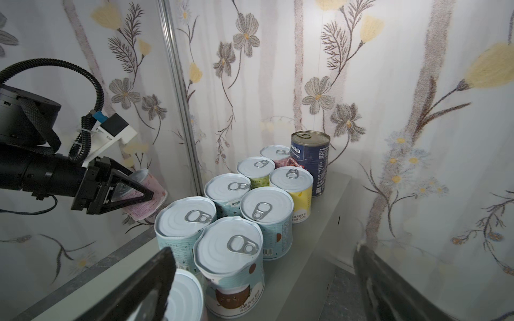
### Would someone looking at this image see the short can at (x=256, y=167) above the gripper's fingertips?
Yes.

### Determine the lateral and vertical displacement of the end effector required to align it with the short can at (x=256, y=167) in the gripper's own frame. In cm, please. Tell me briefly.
Shift 1.2 centimeters left and 9.2 centimeters down.

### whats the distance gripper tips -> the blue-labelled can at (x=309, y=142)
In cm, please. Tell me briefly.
Around 25.8 centimeters, I'd say.

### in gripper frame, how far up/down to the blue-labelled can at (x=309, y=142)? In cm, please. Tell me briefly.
The gripper should go 4.2 centimeters down.

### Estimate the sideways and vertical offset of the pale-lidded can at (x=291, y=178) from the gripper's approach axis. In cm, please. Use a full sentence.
It's 5.1 centimeters right and 8.8 centimeters down in the gripper's frame.

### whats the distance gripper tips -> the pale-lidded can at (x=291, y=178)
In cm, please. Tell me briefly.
Around 22.2 centimeters, I'd say.

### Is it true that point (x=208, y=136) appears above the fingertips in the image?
Yes.

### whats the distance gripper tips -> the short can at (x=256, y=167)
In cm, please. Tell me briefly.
Around 25.7 centimeters, I'd say.

